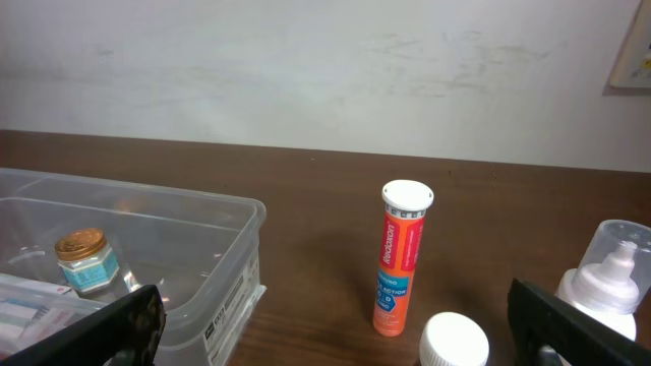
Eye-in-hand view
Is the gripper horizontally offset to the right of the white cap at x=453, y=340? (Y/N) N
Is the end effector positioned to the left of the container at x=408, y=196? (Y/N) Y
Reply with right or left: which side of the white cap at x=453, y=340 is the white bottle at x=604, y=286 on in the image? Right
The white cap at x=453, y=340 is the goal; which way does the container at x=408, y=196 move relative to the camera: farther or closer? Closer
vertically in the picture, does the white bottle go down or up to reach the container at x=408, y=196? Up
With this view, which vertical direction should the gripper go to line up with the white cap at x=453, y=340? Down
